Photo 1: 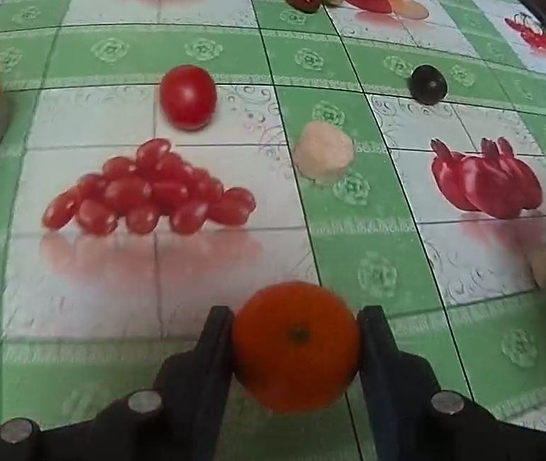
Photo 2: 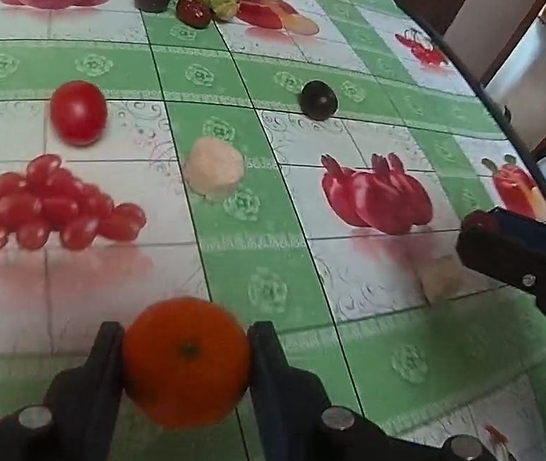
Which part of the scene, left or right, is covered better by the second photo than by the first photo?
Right.
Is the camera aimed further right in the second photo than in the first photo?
Yes.
